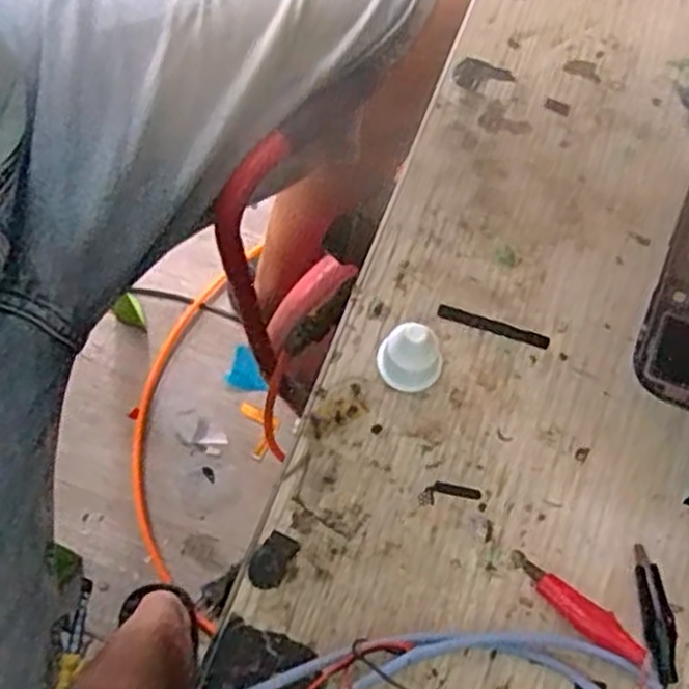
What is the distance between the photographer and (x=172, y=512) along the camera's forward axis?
970 millimetres

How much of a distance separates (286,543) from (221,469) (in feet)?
2.533

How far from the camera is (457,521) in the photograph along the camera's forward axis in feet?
0.779

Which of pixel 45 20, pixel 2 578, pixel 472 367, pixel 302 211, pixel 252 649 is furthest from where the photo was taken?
pixel 302 211

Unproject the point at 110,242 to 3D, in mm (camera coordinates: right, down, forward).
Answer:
(-153, -67, 529)

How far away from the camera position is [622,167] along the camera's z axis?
0.281 meters

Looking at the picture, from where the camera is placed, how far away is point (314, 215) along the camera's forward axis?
76.4 cm

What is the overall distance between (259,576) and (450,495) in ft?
0.198

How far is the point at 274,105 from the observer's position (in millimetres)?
570

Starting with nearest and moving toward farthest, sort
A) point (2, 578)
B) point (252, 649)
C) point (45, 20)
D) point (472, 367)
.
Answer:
1. point (252, 649)
2. point (472, 367)
3. point (2, 578)
4. point (45, 20)

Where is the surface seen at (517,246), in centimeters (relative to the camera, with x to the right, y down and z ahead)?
(5.7, -3.2, 26.9)

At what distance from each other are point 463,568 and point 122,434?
843 mm

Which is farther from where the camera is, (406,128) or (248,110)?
(406,128)

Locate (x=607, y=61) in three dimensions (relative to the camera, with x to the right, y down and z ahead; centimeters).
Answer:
(9.6, -10.3, 29.5)

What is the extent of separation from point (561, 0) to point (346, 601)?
9.02 inches

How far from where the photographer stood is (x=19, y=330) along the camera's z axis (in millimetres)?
490

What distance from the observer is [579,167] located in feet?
0.918

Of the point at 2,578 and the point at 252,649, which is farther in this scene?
the point at 2,578

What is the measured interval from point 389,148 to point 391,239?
0.433m

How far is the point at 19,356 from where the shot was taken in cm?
49.2

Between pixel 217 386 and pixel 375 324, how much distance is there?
31.27 inches

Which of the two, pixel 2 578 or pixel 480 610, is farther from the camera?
pixel 2 578

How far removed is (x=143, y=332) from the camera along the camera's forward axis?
3.457 feet
